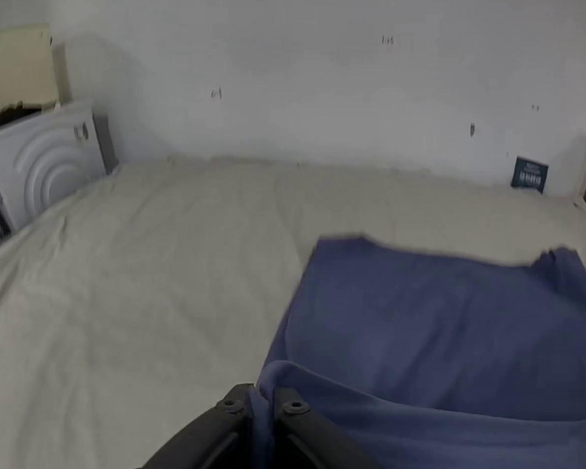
Of pixel (433, 142) and pixel (215, 372), the camera is closer to pixel (215, 372).
From the lens, pixel (293, 338) is about 0.301 metres away.
The estimated distance from pixel (163, 370) to pixel (311, 210) is 0.433 metres.
Relative to the camera, pixel (311, 210) sits at a depth of 0.603 metres.
As far as I can tell, pixel (422, 295) is 0.360 metres from the camera.
